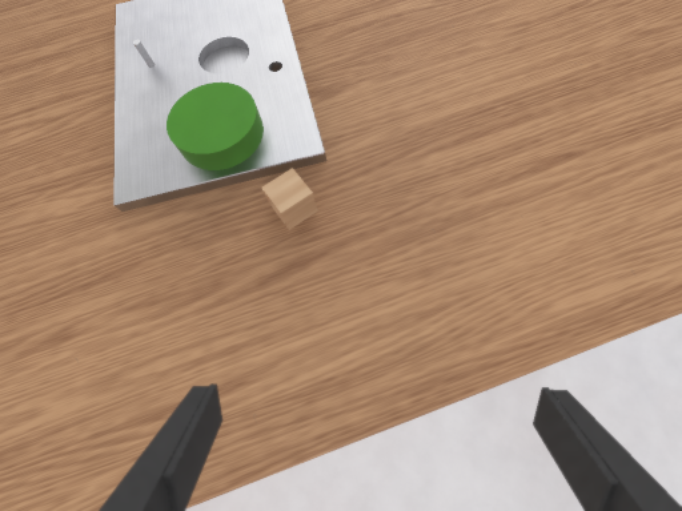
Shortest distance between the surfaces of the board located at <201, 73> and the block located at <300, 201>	1.3 cm
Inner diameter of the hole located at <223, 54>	3.4 cm
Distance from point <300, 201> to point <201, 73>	12.7 cm
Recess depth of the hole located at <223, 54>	0.7 cm
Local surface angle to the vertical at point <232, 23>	90 deg
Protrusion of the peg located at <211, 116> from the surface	1.5 cm
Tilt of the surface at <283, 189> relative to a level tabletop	0 deg
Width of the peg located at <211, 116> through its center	5.1 cm
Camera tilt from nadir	22 deg
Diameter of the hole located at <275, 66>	0.9 cm
